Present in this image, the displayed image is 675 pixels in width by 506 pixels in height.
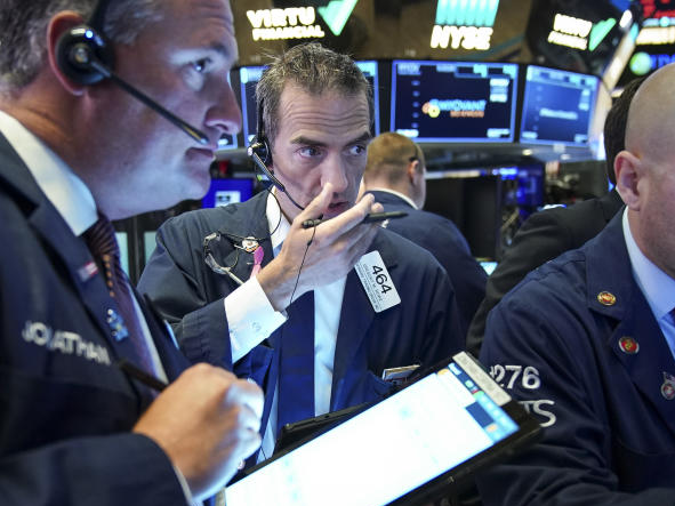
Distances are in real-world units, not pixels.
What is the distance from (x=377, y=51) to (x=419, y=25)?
373 millimetres

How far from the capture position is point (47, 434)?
0.79 m

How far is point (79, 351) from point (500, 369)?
697mm

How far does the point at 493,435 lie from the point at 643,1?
10172 mm

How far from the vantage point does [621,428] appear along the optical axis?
1196 millimetres

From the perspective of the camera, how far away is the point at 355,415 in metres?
1.15

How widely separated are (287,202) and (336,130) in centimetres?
22

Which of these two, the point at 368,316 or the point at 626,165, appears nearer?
the point at 626,165

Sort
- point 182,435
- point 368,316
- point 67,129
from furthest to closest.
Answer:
point 368,316 > point 67,129 > point 182,435

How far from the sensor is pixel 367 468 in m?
1.02

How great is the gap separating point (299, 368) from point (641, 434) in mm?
789

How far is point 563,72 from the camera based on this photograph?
604 centimetres

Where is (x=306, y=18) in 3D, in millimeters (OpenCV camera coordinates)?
(-227, -1753, 5735)

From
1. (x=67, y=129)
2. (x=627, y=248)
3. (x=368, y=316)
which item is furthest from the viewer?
(x=368, y=316)

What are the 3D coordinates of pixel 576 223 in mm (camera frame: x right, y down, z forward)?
(698, -87, 2173)

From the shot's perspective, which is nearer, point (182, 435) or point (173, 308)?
point (182, 435)

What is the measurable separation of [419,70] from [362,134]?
13.2 ft

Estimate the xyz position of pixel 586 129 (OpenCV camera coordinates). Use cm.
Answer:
(211, -105, 633)

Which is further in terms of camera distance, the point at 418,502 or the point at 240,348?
the point at 240,348

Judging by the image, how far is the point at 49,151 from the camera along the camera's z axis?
98cm

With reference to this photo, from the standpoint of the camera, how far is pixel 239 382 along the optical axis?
2.93 feet

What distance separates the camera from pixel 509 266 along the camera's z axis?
7.02ft

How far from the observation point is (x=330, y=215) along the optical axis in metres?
1.86
